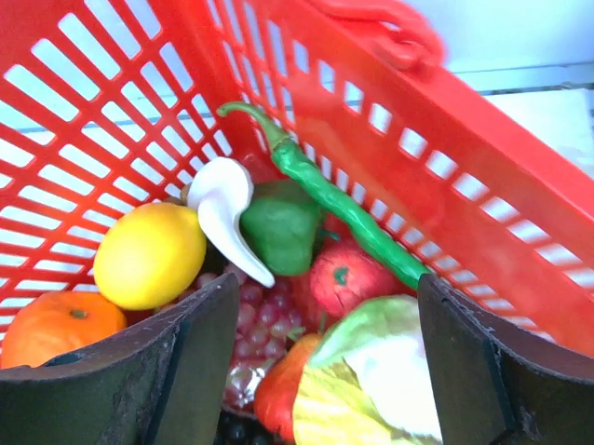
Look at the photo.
Operator question: is the yellow citrus seen at (154, 245) to the gripper's left in this view? -> Yes
how far ahead along the gripper direction is the yellow citrus seen at (154, 245)
(in centimetres) Tell me briefly. -> 8.2 centimetres.
